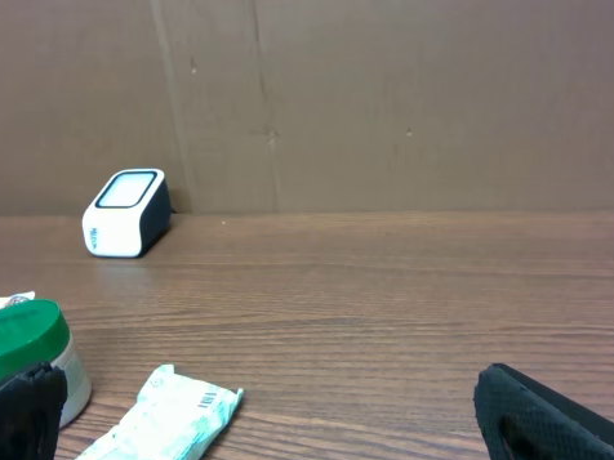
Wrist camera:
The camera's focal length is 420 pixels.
Question: When the small barcode at (x=209, y=394) is dragged toward the photo's centre, which side of it trails, left or right?
A: right
B: left
Answer: B

Question: Which is nearer the left edge of the frame, the jar at (x=19, y=336) or the small barcode at (x=209, y=394)?
A: the jar
B: the small barcode
Answer: A

